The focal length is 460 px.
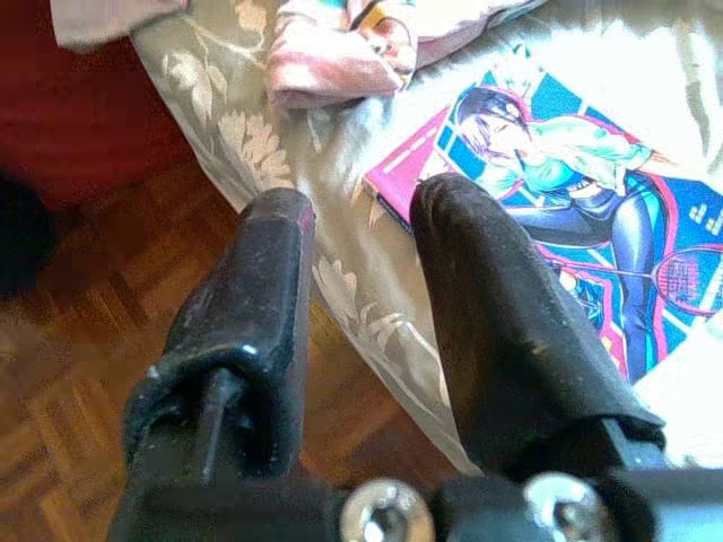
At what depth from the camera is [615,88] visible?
1.072ft

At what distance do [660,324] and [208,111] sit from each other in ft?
1.259

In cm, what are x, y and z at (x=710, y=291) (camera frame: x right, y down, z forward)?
(20.7, 1.6, 26.4)

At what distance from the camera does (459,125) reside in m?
0.322

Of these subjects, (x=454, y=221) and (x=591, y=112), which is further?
(x=591, y=112)

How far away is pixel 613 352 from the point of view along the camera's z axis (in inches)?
10.51

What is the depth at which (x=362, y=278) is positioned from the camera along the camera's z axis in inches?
13.41

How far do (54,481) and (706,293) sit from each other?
3.075 feet

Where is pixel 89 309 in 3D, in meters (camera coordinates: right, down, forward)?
(-0.490, 0.083, 0.826)

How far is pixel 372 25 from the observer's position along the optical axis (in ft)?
0.973

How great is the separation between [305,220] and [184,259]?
0.804m

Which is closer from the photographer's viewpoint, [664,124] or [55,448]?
[664,124]

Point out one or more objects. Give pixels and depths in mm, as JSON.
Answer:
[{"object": "bed", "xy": [340, 169], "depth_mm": 342}, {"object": "book", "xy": [565, 182], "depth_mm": 300}]

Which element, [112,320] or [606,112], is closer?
[606,112]

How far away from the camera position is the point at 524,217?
0.299 meters

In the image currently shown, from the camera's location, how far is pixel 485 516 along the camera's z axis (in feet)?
0.172

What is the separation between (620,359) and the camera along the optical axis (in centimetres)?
26.5

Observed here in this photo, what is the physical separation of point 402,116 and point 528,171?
100 mm
